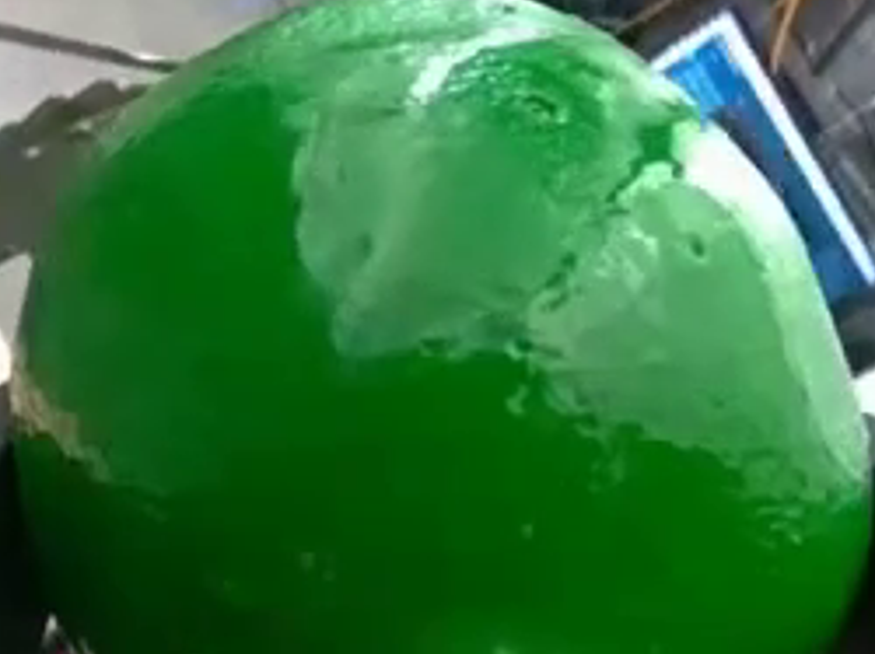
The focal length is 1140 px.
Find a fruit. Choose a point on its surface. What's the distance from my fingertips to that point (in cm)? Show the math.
Where the fingertips would meet: at (394, 439), depth ≈ 11.0 cm
Fruit: at (446, 459), depth ≈ 7.1 cm
Forward = object depth - fingertip depth = 7.1 - 11.0 = -3.9 cm
Right of the fingertips ≈ 0.0 cm
Down from the fingertips ≈ -0.5 cm
Distance = sqrt(forward^2 + right^2 + down^2) = sqrt((-3.9)^2 + 0.0^2 + (-0.5)^2) = 3.9 cm
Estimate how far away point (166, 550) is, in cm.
7.6
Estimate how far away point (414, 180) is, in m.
0.07
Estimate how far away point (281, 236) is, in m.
0.08
